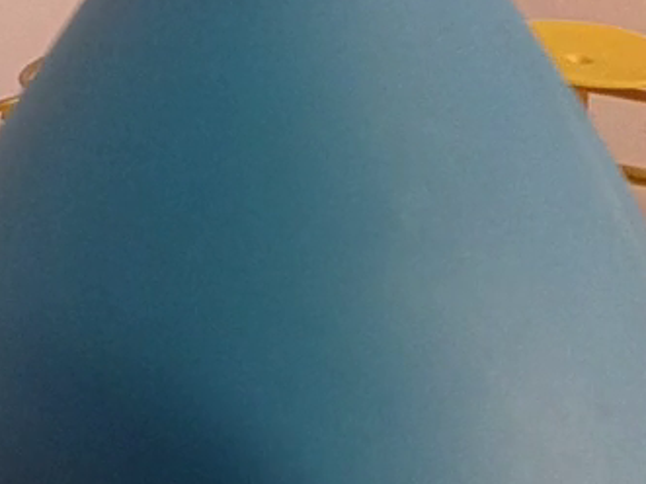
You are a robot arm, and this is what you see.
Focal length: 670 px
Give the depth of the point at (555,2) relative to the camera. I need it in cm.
About 68.1 centimetres.
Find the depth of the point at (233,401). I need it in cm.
About 5.3 centimetres.
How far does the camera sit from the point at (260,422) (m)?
About 0.053 metres.
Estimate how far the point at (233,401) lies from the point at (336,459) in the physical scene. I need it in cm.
About 1.0 centimetres.
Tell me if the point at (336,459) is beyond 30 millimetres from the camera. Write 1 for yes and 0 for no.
1
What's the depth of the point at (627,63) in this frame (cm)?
About 21.0 centimetres.
